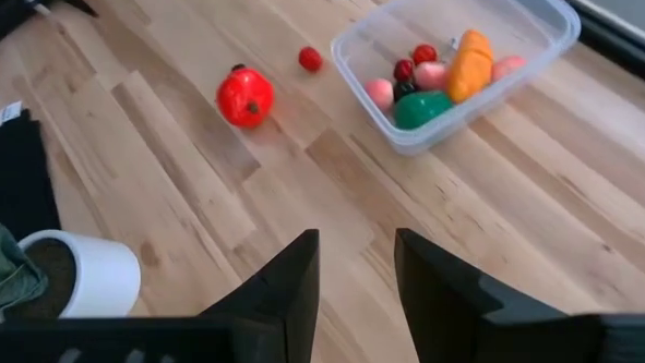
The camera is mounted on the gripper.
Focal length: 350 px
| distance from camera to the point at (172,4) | 19.1 inches |
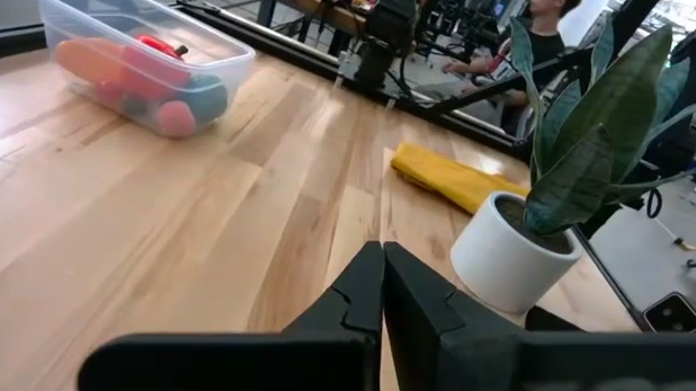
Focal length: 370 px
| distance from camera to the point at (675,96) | 11.3 inches |
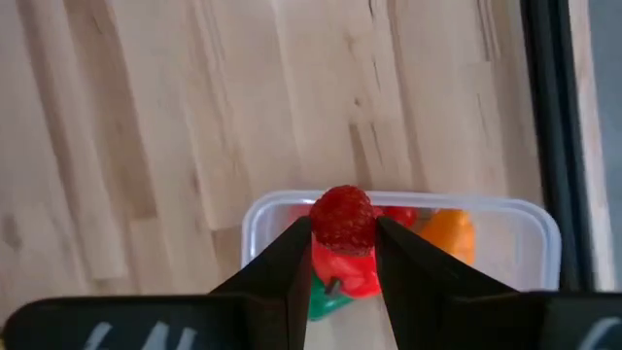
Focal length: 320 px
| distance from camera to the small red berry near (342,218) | 4.1 inches |
